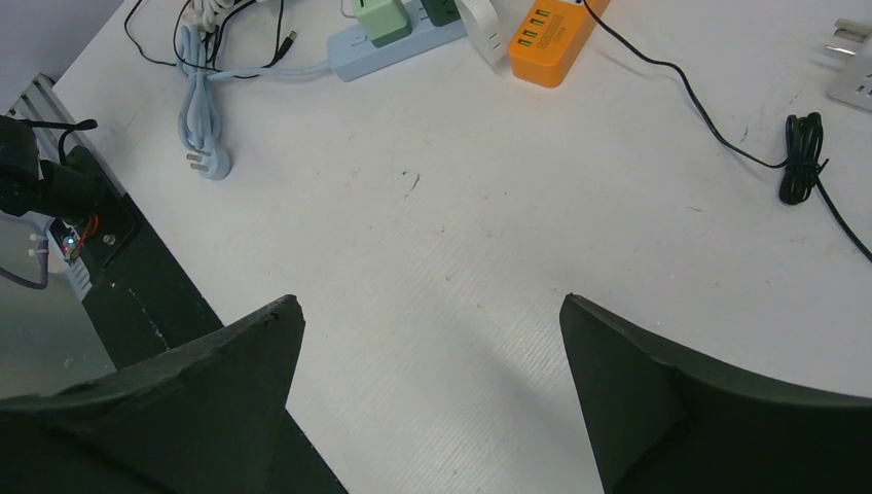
Q1. Left or right of the gripper: the light blue socket block seen at column 355, row 57?
A1. Aligning the TCP with the light blue socket block seen at column 355, row 57 requires a shift to the left.

Q2. Based on this wrist cam shot, is the orange power strip seen at column 555, row 30 left of where the TCP is now?
A2. no

Q3. Q: lateral offset of the white power strip seen at column 848, row 90 from the end effector's fingertips.
A3. The TCP must translate sideways to align with the white power strip seen at column 848, row 90, by 28.2 cm right.

Q4. Estimate the camera's range to the pale green plug adapter seen at column 383, row 33.
A4. The pale green plug adapter seen at column 383, row 33 has a depth from the camera of 41.4 cm.

Q5. The orange power strip seen at column 555, row 30: still ahead of the fingertips after they advance 70 cm in the direction they face?
A5. no

Q6. 70 cm forward along the gripper axis — would that still leave it short of the light blue socket block seen at column 355, row 57?
A6. no

Q7. Operator question: is the pale green plug adapter seen at column 383, row 33 to the gripper's left in this view?
A7. yes

Q8. How far away does the white power strip seen at column 848, row 90 sit from the point where this was shot?
A8. The white power strip seen at column 848, row 90 lies at roughly 30.1 cm from the camera.

